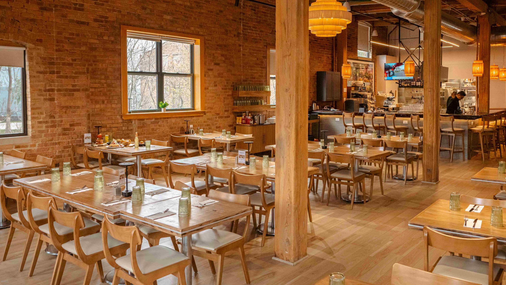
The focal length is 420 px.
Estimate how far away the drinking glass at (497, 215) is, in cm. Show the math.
Opposite edges: (496, 206), (496, 227)
Real size: about 16.2 cm
Apparent size = 227 - 206 = 21 px
Distance = focal length * real size / apparent size = 420 * 16.2 / 21 = 324.0 cm
